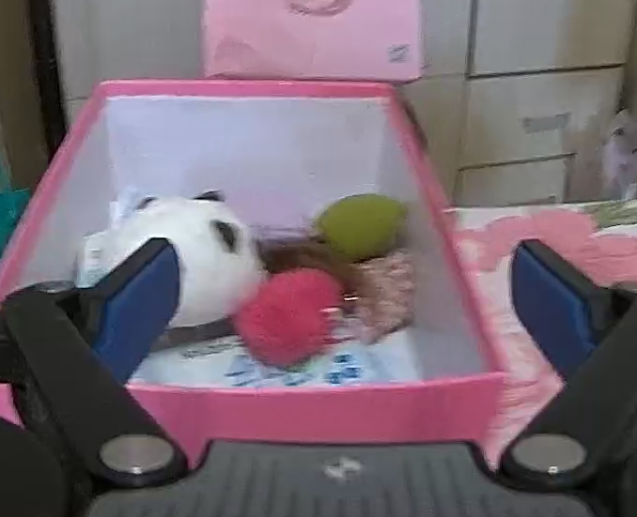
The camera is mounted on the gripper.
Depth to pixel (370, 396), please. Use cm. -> 24.1 centimetres
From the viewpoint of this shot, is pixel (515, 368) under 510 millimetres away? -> Yep
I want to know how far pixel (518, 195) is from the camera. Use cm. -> 137.1 centimetres
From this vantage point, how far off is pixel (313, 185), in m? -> 0.509 metres
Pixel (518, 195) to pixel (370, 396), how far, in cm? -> 120.4 centimetres
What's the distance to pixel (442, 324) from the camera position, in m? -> 0.331 metres
